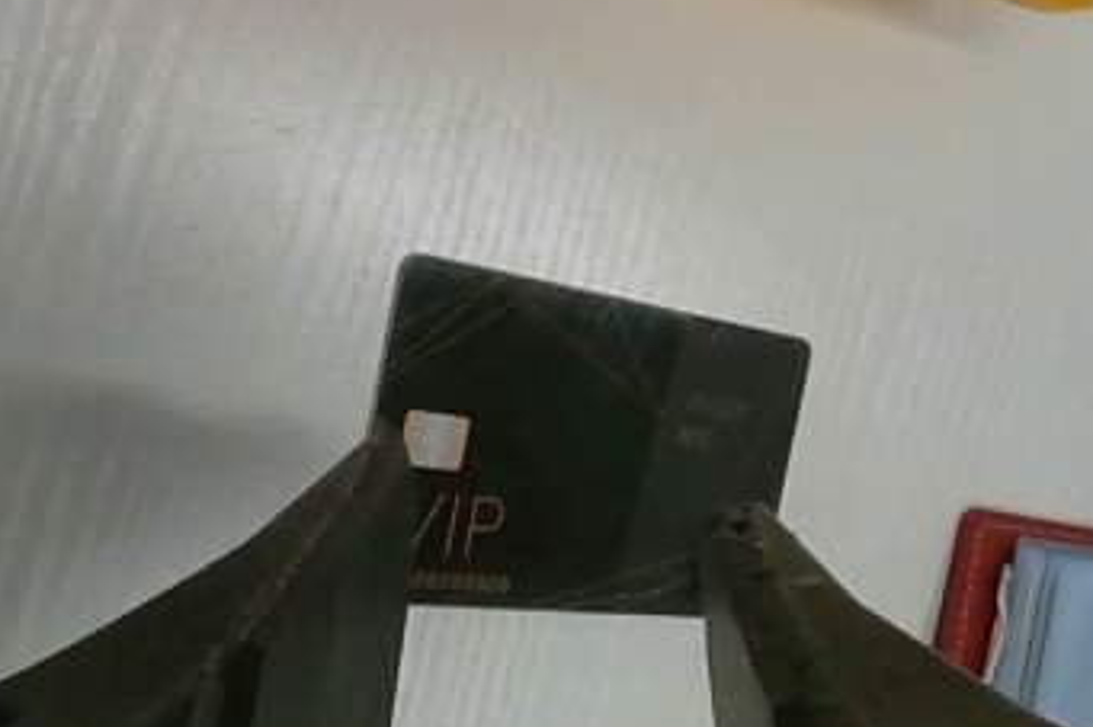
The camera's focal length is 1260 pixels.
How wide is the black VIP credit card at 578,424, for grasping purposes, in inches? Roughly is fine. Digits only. 2
